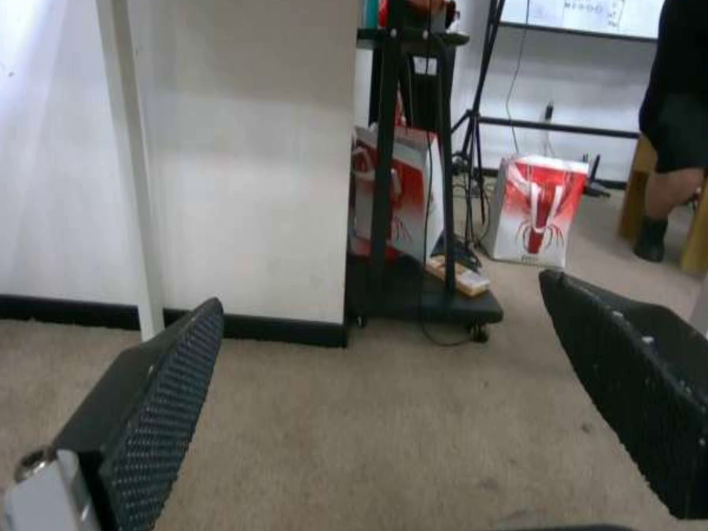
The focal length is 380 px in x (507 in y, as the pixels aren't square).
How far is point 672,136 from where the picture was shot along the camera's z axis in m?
1.50

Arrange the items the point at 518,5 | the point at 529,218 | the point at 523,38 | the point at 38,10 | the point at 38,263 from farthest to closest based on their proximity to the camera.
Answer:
the point at 523,38 > the point at 518,5 > the point at 529,218 > the point at 38,263 > the point at 38,10

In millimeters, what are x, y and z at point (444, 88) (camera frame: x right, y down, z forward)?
(218, -319, 924)

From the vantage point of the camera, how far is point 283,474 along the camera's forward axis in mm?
648

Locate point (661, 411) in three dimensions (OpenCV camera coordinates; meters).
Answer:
(0.059, 0.021, 0.073)

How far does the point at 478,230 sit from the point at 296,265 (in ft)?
3.70

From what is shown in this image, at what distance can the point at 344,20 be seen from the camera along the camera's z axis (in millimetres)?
748

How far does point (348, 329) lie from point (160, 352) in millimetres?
936

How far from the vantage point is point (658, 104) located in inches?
63.91

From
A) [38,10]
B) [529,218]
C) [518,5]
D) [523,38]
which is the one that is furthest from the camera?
[523,38]

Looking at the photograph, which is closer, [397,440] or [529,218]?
[397,440]

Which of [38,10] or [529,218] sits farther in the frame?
[529,218]

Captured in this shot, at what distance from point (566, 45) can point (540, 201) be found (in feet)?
5.81

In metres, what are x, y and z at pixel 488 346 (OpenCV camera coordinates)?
(0.358, 0.163, 1.022)

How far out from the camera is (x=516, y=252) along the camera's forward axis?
4.944 ft

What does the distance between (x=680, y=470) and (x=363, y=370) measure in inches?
32.72

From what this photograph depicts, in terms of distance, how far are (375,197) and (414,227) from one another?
0.562 ft

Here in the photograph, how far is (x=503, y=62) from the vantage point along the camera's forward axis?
271.2 centimetres

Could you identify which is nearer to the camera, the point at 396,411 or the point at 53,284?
the point at 396,411

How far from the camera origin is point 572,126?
2.67 m

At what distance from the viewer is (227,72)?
0.77m

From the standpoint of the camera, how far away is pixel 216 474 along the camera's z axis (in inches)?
25.14

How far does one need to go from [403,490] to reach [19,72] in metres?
0.97
